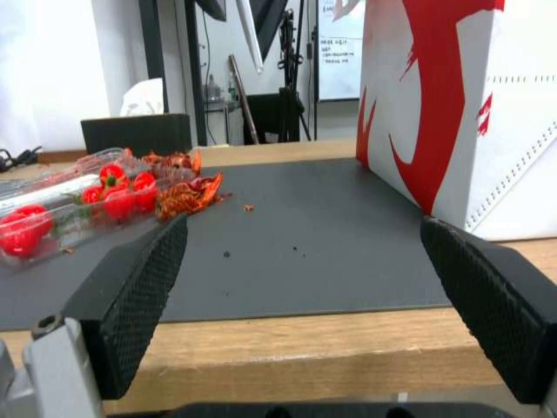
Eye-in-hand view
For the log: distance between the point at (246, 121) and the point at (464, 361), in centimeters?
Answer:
~261.8 cm
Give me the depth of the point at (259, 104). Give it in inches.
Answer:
~105.7 in
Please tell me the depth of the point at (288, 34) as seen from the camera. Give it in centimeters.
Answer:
~201.0 cm
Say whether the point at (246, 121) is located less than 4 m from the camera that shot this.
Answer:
Yes
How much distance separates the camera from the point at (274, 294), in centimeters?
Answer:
~20.5 cm
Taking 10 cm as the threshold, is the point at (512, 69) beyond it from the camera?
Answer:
Yes
